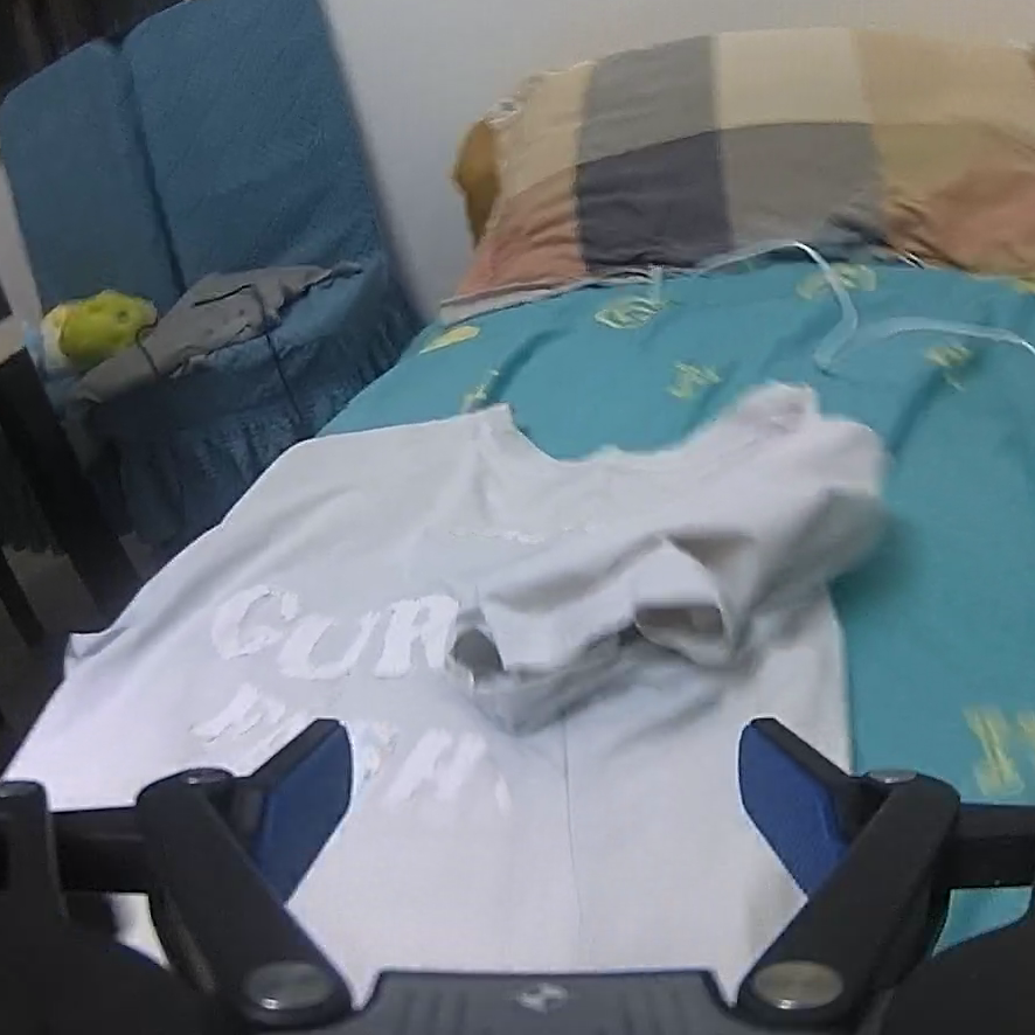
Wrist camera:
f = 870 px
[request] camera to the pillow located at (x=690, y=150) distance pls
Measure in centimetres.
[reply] I'd say 91.3 cm.
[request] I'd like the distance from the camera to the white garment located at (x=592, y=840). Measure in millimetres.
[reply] Approximately 305 mm.
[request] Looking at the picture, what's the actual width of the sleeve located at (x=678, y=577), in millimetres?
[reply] Probably around 73 mm.
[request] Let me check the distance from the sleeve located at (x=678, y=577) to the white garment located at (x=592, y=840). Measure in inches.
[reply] Straight line: 4.4 in.
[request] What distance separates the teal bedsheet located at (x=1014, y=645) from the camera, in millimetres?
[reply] Looks like 364 mm.
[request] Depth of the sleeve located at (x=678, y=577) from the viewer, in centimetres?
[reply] I'd estimate 35.0 cm.
